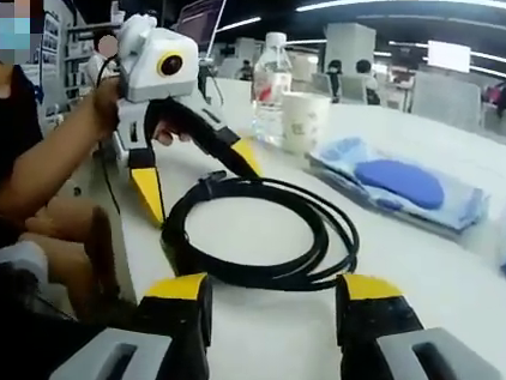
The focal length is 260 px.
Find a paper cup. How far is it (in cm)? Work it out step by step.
Location: (302, 120)
Endpoints: (302, 152), (307, 93)
Span in pixels = √((307 − 302)² + (152 − 93)²) = 59 px
Real span ≈ 8.3 cm
Depth = focal length × real span ÷ span in pixels = 260 × 8.3 ÷ 59 = 36.6 cm
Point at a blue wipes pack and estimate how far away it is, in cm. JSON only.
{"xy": [396, 186], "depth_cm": 24.5}
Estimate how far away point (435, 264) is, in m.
0.151
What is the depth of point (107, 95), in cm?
23.9
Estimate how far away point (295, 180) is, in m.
0.282
